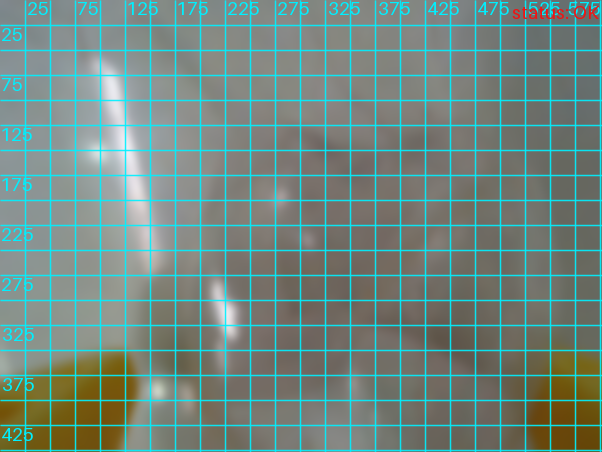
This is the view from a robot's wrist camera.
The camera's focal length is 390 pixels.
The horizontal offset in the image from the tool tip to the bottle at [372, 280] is 1.2 cm to the right.
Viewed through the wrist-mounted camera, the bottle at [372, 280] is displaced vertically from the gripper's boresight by 1.7 cm up.
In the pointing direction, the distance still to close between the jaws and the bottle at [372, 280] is 1.2 cm.
